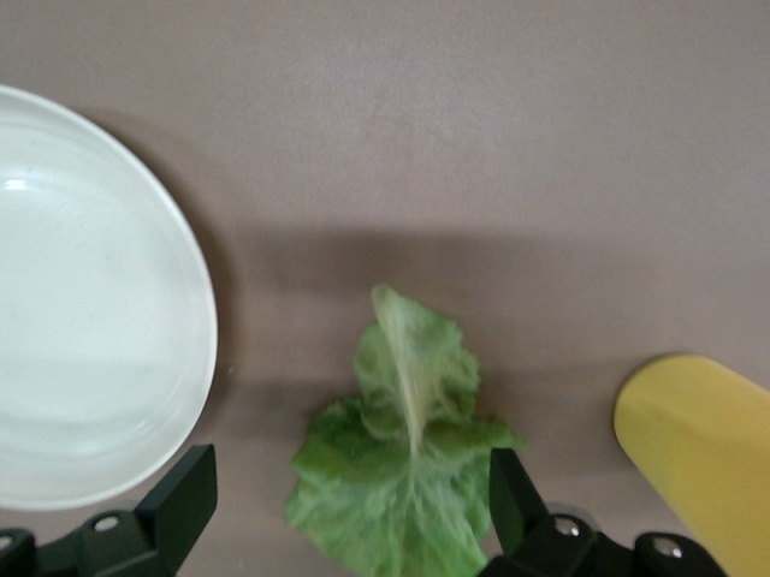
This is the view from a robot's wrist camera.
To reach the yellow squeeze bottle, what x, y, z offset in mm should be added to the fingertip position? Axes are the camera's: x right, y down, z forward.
135, -6, 26

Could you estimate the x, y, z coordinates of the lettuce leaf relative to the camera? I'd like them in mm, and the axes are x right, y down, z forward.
1, 104, 232

